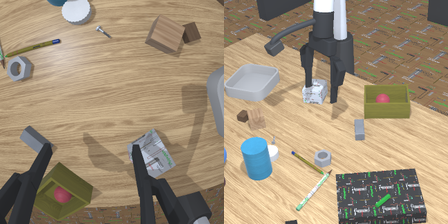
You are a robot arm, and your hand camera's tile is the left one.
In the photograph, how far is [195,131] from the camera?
25.8 cm

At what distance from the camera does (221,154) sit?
0.275 metres

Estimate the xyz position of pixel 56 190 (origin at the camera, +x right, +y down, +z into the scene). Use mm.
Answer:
(-113, 164, 267)

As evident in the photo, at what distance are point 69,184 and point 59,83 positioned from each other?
0.186 metres

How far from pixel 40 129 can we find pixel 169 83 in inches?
9.66

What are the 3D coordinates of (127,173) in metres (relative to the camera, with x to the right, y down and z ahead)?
(0.032, 0.125, 0.285)

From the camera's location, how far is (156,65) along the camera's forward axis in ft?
0.740

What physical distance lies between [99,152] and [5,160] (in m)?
0.239

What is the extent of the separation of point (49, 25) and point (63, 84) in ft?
0.350

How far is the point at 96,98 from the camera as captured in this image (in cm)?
24.2

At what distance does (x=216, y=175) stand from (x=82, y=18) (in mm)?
447

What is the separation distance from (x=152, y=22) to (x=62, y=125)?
23.3 centimetres

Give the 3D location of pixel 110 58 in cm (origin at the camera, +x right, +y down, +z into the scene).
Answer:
(-0.2, -8.4, 22.3)

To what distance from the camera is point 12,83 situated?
234 millimetres

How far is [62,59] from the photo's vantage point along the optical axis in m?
0.223

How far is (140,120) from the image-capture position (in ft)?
0.827

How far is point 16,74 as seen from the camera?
220mm

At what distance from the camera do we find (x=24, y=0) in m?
0.188
